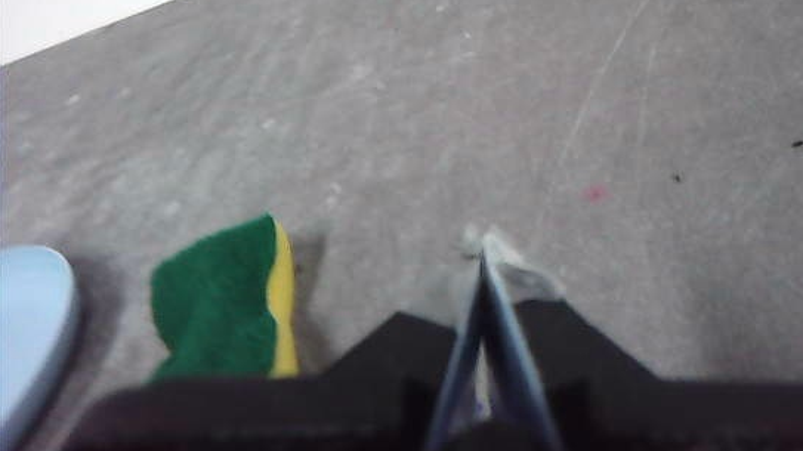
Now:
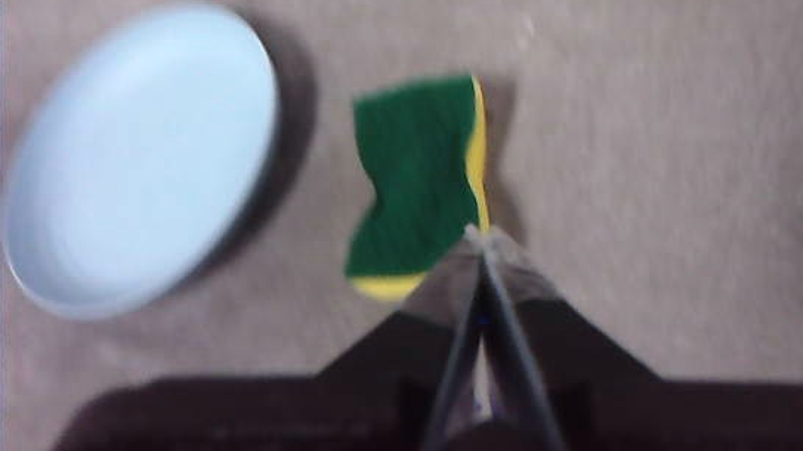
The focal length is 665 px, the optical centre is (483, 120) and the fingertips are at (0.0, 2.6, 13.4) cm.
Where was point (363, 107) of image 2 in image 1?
[159, 270]
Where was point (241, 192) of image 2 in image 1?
[26, 387]
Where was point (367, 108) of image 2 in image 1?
[165, 268]
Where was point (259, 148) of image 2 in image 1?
[48, 345]
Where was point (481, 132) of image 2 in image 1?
[285, 267]
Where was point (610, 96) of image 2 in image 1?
[409, 218]
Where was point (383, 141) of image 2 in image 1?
[178, 291]
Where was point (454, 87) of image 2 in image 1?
[254, 227]
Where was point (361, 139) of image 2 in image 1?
[156, 302]
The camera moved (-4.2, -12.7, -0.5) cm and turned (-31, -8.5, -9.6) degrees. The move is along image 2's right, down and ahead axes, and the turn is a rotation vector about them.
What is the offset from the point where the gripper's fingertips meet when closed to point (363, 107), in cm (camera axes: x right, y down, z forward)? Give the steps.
Match in image 1: (159, 270)
Lens distortion: small
Corrected for the turn = (159, 270) rotated by (31, 8.5, 9.6) degrees = (274, -146)
Shift in y = -146 - 107 = -253 px
Pixels from centre = -146 - 120 = -266 px
Depth = (focal length × move down - pixels from centre × move ahead) / shift = (665 × (-12.7) - (-266) × (-0.5)) / (-253) = (-8445.5 - 133) / (-253) = -8578.5 / (-253) = 33.9 cm
Right of the camera = (x - centre x) × depth / focal length = (363 - 483) × 33.9 / 665 = -6.1 cm
Down from the camera = (y - centre y) × depth / focal length = (107 - 120) × 33.9 / 665 = -0.7 cm
From the fingertips = (right, down, depth) - fingertips = (-6.1, -0.7, 33.9) - (0.0, 2.6, 13.4) = (-6.1, -3.3, 20.5) cm
Between the fingers? no
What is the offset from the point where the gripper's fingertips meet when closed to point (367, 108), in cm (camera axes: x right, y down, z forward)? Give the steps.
Match in image 1: (165, 268)
Lens distortion: small
Corrected for the turn = (165, 268) rotated by (31, 8.5, 9.6) degrees = (279, -147)
Shift in y = -147 - 108 = -255 px
Pixels from centre = -147 - 120 = -267 px
Depth = (focal length × move down - pixels from centre × move ahead) / shift = (665 × (-12.7) - (-267) × (-0.5)) / (-255) = (-8445.5 - 133.5) / (-255) = -8579 / (-255) = 33.6 cm
Right of the camera = (x - centre x) × depth / focal length = (367 - 483) × 33.6 / 665 = -5.9 cm
Down from the camera = (y - centre y) × depth / focal length = (108 - 120) × 33.6 / 665 = -0.6 cm
From the fingertips = (right, down, depth) - fingertips = (-5.9, -0.6, 33.6) - (0.0, 2.6, 13.4) = (-5.9, -3.2, 20.2) cm
Between the fingers? no
